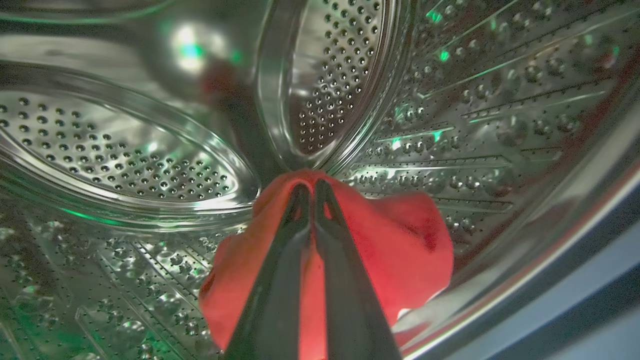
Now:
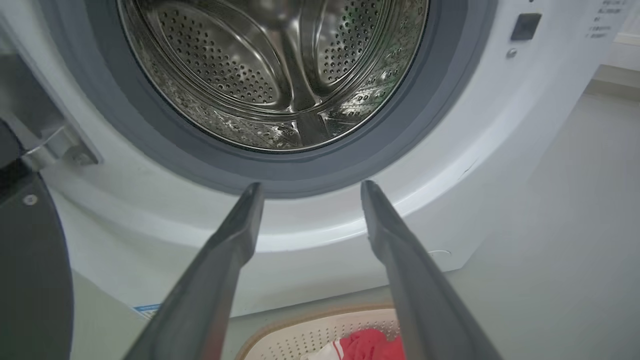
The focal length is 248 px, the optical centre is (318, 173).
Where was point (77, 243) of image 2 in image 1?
out of view
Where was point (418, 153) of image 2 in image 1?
out of view
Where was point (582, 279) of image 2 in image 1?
out of view
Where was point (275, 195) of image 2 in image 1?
out of view
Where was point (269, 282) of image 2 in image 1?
out of view
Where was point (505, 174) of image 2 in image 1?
out of view
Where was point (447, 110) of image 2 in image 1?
out of view
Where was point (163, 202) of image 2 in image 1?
out of view
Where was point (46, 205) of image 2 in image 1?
out of view
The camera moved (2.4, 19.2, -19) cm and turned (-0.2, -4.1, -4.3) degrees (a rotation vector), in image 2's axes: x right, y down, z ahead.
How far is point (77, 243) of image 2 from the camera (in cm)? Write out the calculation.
Match in image 1: out of view, so can't triangulate
Estimated depth ≈ 26.0 cm
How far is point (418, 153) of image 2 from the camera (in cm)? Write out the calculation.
Match in image 1: out of view, so can't triangulate
Estimated depth ≈ 29.2 cm
